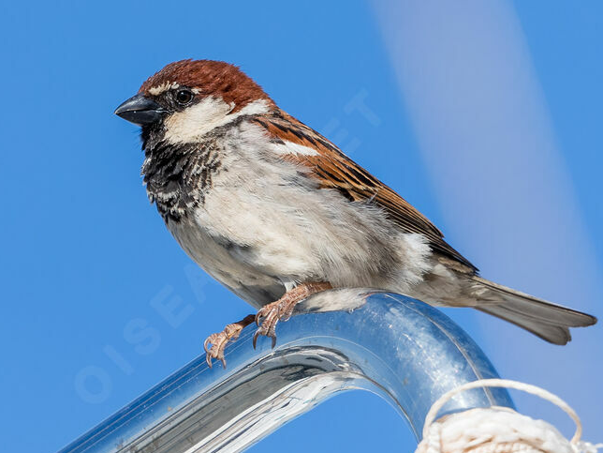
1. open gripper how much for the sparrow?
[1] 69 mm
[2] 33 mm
[1] 69 mm
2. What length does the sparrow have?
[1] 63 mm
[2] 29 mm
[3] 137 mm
[3] 137 mm
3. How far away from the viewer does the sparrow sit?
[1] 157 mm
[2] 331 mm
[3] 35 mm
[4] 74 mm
[2] 331 mm
